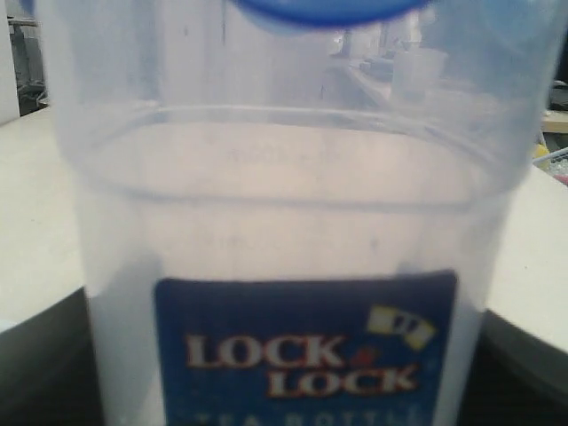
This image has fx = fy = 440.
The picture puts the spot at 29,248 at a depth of three hundred five millimetres.
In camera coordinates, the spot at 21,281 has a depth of two hundred sixty-nine millimetres.
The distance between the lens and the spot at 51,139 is five hundred thirty-five millimetres.
